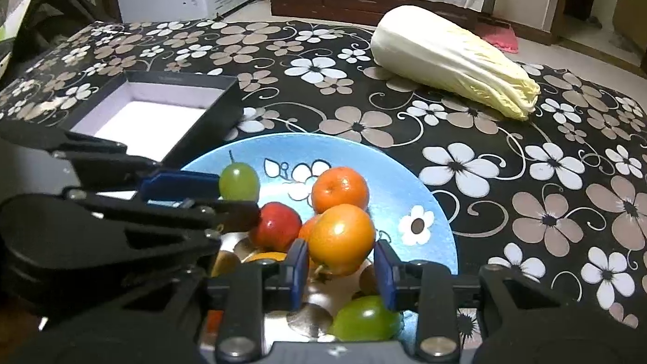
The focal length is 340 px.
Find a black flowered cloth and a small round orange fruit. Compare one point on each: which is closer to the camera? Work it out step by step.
Black flowered cloth: at (578, 197), depth ≈ 26.5 cm
Small round orange fruit: at (339, 185), depth ≈ 22.2 cm
Compare the depths: 22.2 < 26.5
Answer: small round orange fruit
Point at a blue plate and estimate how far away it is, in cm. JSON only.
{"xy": [288, 162], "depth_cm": 26.9}
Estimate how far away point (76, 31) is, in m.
1.104
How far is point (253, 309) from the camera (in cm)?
7.0
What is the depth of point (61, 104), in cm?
38.4
